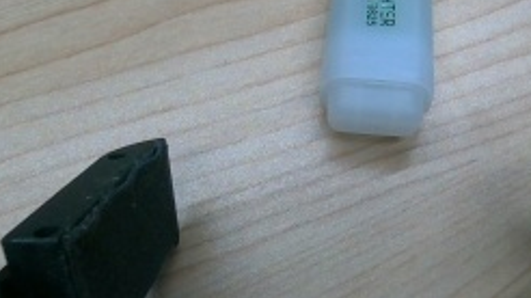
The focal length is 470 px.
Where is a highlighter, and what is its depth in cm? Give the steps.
Position in the image: (376, 63)
Edges: (329, 28), (430, 28)
Apparent size = 430 - 329 = 101 px
Actual size ~ 2.4 cm
Distance = focal length * actual size / apparent size = 470 * 2.4 / 101 = 11.2 cm
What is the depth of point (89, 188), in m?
0.071
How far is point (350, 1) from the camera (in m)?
0.112
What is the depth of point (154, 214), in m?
0.081
